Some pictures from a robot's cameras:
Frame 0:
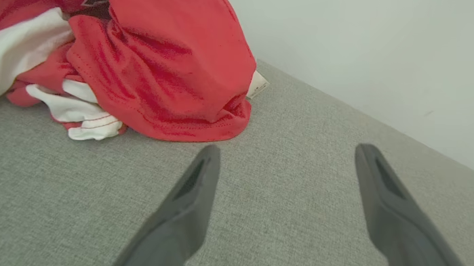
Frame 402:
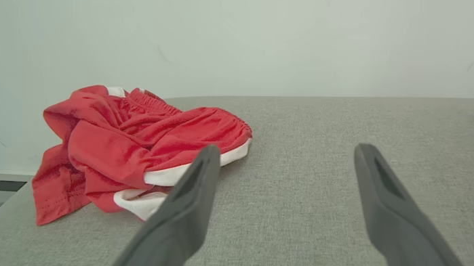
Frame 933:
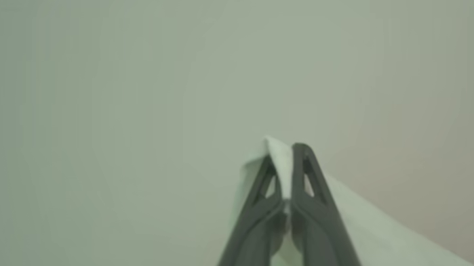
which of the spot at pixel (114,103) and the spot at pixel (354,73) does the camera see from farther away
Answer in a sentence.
I think the spot at pixel (354,73).
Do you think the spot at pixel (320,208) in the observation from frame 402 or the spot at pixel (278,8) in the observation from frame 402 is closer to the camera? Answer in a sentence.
The nearer one is the spot at pixel (320,208) in the observation from frame 402.
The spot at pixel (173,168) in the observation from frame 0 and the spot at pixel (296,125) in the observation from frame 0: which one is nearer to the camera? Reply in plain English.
Should be the spot at pixel (173,168) in the observation from frame 0.
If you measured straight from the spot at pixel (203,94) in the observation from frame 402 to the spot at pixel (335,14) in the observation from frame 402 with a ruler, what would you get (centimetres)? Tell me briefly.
30.5 centimetres or so.
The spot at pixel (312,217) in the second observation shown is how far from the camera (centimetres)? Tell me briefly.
Somewhere near 25.7 centimetres.
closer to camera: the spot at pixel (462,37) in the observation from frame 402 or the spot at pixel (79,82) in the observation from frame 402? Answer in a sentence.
It looks like the spot at pixel (462,37) in the observation from frame 402 is nearer.
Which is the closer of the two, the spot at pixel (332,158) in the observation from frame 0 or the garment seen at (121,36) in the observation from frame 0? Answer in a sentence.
That's the garment seen at (121,36) in the observation from frame 0.
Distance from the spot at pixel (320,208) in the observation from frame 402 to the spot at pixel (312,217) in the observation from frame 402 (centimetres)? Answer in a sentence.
My estimate is 1.2 centimetres.
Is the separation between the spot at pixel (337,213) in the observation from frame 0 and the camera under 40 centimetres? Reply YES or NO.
YES.
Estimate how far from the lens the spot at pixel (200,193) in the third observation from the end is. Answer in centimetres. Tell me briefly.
Somewhere near 9.0 centimetres.
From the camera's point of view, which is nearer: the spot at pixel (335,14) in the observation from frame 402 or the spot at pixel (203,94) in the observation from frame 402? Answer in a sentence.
It's the spot at pixel (335,14) in the observation from frame 402.
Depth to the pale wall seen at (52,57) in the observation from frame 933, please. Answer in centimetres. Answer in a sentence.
It's roughly 25.0 centimetres from the lens.
